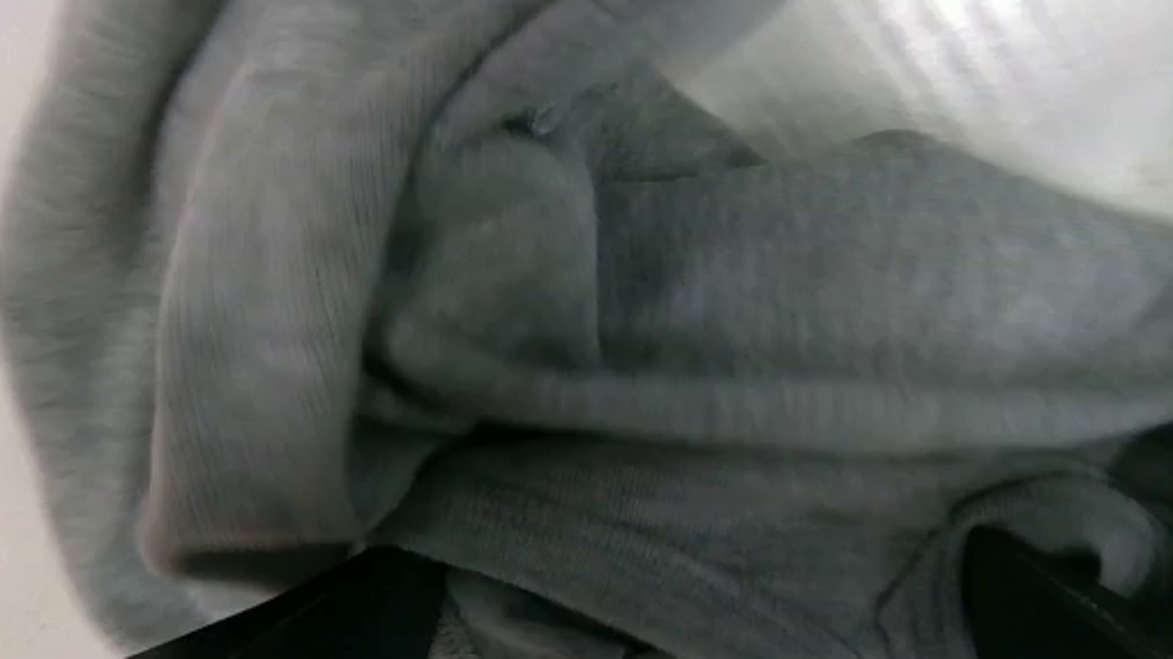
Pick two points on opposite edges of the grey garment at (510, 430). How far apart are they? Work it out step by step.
Physical size ≈ 17.8 cm
Endpoints: (31, 430), (1146, 430)
Apparent size = 1146 − 31 = 1115 px
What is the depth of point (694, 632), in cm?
13.0
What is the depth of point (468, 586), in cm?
13.5
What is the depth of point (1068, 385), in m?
0.131
